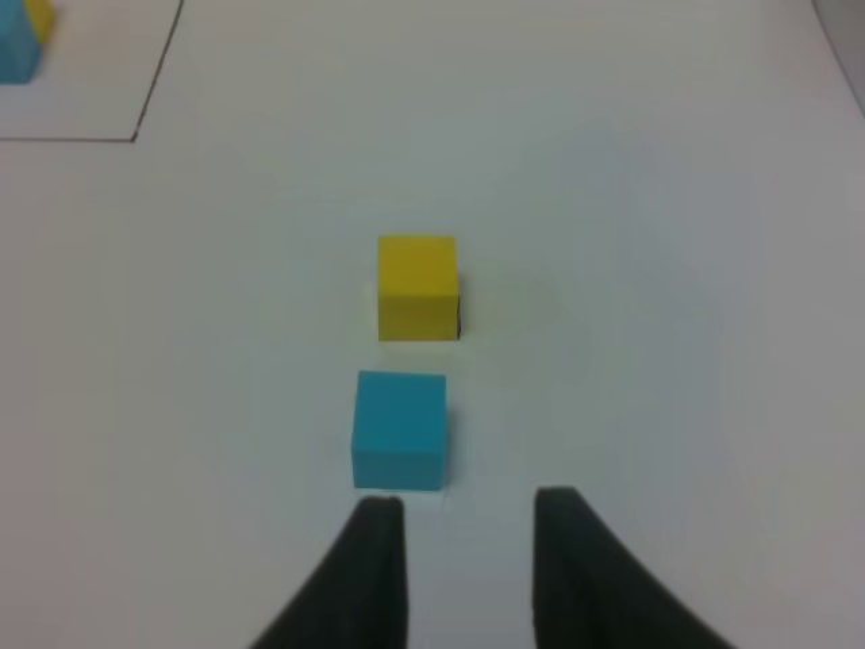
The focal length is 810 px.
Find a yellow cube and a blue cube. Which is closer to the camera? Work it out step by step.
Yellow cube: pixel (418, 288), depth ≈ 40.6 cm
Blue cube: pixel (400, 430), depth ≈ 36.0 cm
Compare the depths: 36.0 < 40.6
Answer: blue cube
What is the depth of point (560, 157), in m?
0.53
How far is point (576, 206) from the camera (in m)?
0.50
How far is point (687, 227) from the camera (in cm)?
49.2
